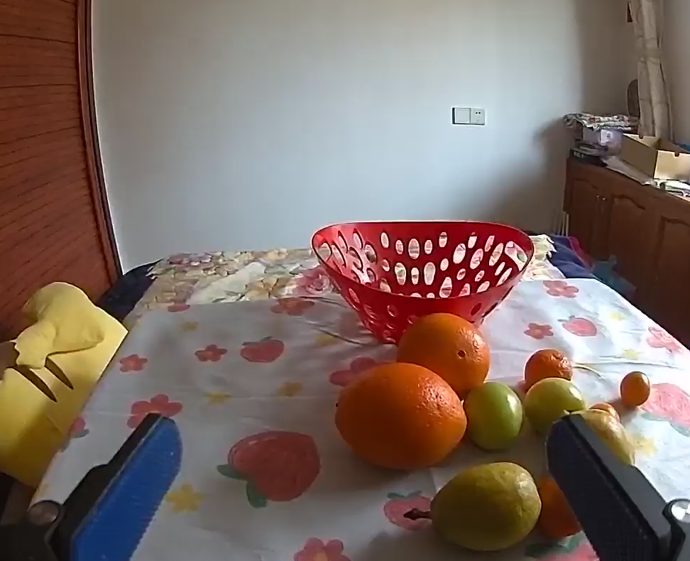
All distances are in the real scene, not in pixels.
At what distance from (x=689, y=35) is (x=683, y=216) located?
3.280 ft

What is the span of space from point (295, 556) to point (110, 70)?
2391 mm

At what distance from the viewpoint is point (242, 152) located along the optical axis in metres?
2.101

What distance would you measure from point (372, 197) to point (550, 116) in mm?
1084

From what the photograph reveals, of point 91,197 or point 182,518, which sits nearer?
point 182,518

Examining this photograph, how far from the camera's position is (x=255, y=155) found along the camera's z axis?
211.4cm

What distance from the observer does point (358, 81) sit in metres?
1.983

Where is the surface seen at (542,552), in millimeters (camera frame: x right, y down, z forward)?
(130, 181, 227)

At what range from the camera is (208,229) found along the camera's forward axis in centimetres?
225.9

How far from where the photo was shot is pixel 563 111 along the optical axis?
6.701 feet

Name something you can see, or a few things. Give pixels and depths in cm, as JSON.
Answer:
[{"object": "red perforated basket", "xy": [422, 266], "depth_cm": 58.4}, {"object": "yellow plush toy", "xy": [37, 383], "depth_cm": 50.9}]

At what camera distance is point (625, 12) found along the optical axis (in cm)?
177.2

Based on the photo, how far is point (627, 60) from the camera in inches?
74.54

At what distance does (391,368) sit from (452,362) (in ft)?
0.193

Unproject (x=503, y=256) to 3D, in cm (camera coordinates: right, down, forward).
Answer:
(19.5, -3.1, 51.3)

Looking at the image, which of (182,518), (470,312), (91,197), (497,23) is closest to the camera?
(182,518)

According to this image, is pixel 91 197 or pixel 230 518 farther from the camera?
pixel 91 197

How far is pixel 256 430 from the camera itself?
0.359 m
